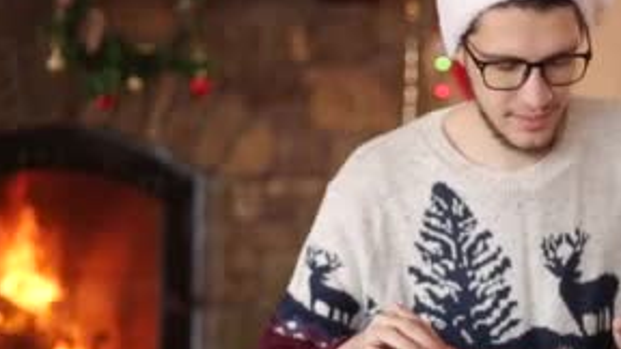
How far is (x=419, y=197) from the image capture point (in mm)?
2134

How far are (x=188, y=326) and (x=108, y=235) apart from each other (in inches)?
11.1

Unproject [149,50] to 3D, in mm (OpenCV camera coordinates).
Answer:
(-338, -262, 3325)

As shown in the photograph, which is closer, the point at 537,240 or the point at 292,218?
the point at 537,240

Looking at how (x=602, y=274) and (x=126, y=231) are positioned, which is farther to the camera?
(x=126, y=231)

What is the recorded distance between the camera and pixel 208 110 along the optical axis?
138 inches

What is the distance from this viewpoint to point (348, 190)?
2.12 m

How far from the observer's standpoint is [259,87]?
355 cm

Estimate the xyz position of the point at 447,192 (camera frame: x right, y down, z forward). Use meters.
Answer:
(0.19, 0.03, 2.13)

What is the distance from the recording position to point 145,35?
3.37 m

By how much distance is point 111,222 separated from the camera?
11.6ft

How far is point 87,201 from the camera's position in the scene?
11.5ft

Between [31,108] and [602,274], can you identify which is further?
[31,108]

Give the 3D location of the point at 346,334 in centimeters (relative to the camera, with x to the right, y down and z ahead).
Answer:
(5, 21, 205)

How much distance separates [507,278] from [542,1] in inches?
15.0

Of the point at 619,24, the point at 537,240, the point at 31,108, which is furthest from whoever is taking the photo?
the point at 619,24

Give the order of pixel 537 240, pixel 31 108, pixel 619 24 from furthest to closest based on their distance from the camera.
pixel 619 24 > pixel 31 108 > pixel 537 240

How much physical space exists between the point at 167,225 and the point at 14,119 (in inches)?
18.1

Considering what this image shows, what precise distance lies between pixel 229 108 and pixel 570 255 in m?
1.50

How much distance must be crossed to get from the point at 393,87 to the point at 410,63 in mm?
71

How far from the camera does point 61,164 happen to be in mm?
3441

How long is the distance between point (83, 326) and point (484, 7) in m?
1.73

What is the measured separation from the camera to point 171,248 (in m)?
3.57
